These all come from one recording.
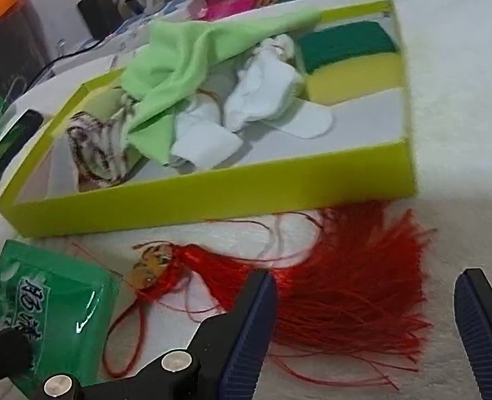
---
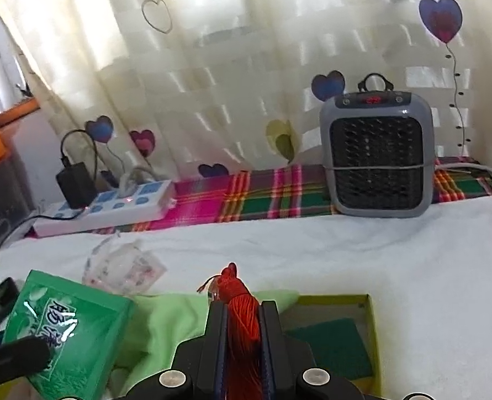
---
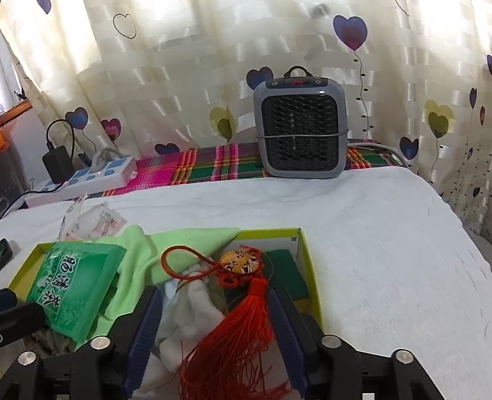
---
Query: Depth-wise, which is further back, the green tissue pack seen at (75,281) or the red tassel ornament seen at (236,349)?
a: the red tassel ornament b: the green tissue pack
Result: b
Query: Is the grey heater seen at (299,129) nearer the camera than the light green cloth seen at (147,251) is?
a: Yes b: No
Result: b
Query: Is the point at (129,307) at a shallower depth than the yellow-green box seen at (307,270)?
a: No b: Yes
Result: b
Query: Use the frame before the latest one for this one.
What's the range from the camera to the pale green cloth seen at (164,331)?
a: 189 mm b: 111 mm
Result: a
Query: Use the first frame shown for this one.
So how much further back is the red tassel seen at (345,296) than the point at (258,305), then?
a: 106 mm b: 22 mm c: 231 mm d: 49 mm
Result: d
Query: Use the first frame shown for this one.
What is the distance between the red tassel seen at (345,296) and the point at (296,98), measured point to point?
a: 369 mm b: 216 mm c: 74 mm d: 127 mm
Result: d
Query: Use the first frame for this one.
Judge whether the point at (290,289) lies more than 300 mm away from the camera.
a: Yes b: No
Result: b
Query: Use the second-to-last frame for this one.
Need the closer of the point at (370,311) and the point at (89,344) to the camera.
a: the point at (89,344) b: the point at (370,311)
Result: a
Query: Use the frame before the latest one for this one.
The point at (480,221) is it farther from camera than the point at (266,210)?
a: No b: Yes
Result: a
